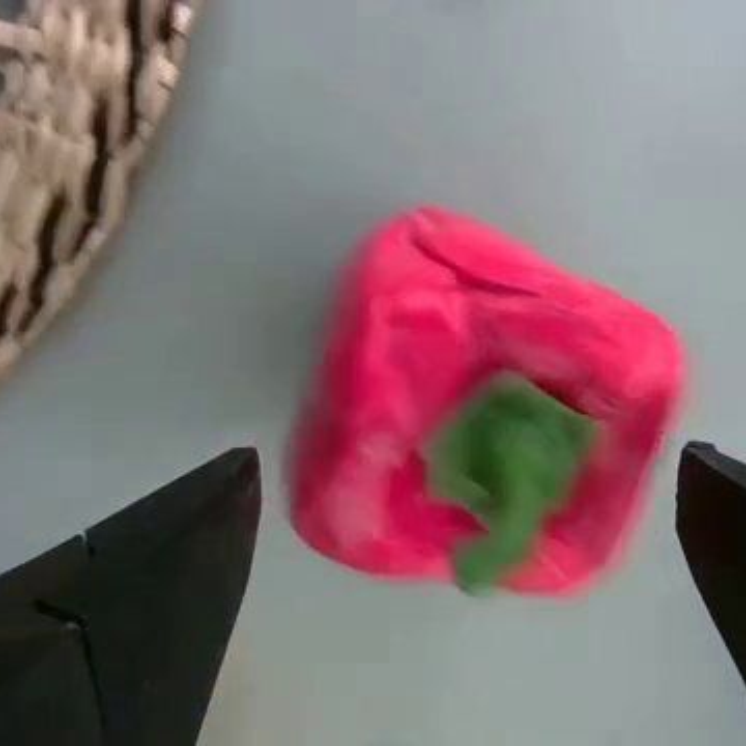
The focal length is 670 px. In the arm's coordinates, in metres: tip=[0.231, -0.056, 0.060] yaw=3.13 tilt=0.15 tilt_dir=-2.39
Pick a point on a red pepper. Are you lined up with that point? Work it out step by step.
Red pepper: at (461, 311)
Where the gripper would land: (473, 460)
Gap right in the image ≈ -0.001 m
Gap up in the image ≈ 0.025 m
Image right, in the arm's axes = (cos(yaw), sin(yaw)) = (cos(3.13), sin(3.13)) = (-1.000, 0.012)
Image up, in the arm's axes = (-sin(yaw), cos(yaw)) = (-0.012, -1.000)
Move = gap right · image right + gap up · image up = -0.001 · (-1.000, 0.012) + 0.025 · (-0.012, -1.000) = (0.001, -0.025) m
Target = tip + move = (0.231, -0.056) + (0.001, -0.025) = (0.232, -0.081) m
Distance to move = √(0.001² + (-0.025)²) = 0.025 m
Lined up (within 0.02 m)? 0.025 ≥ 0.02, so no
